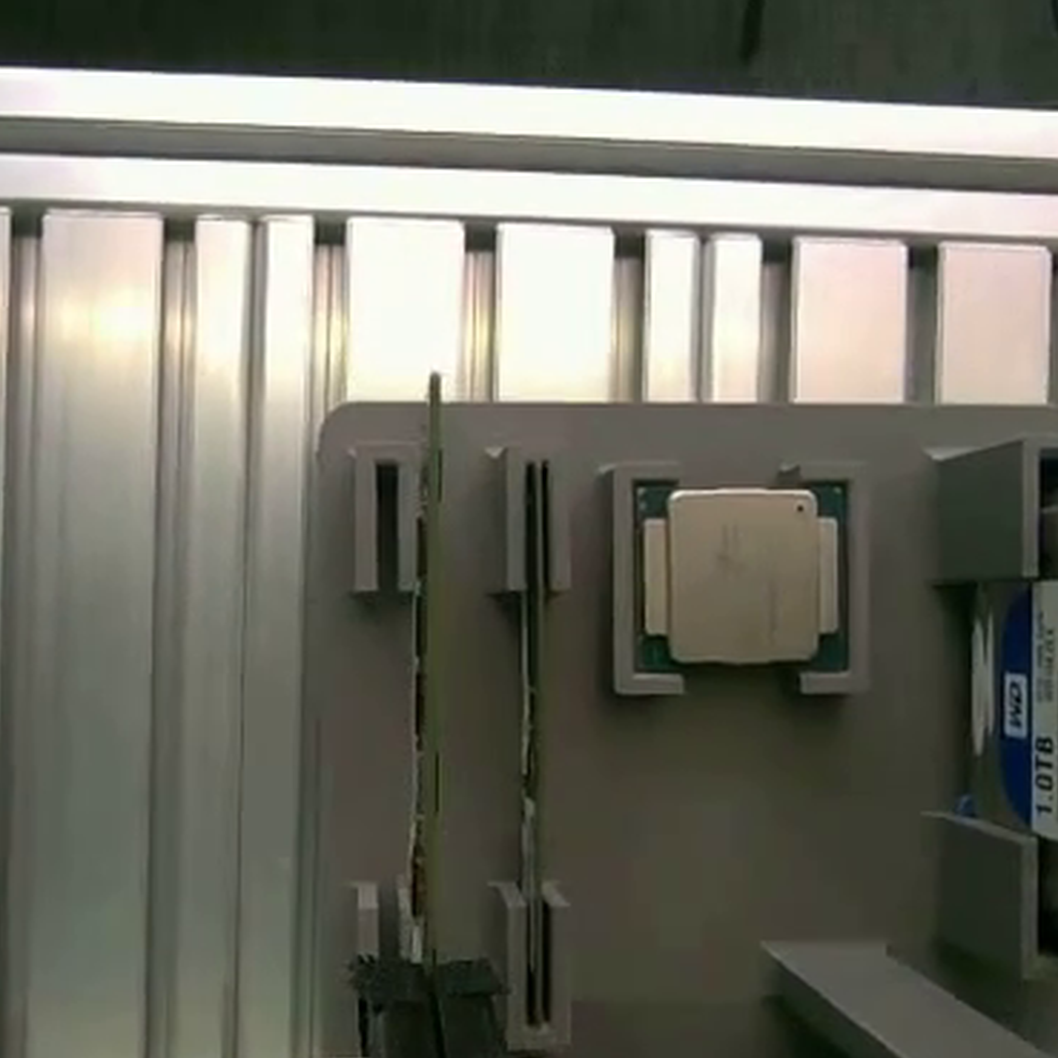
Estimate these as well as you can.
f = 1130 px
[INFO] the square silver processor at (746,597) width, estimated: 3.8 cm
[INFO] camera depth of the square silver processor at (746,597): 27.9 cm
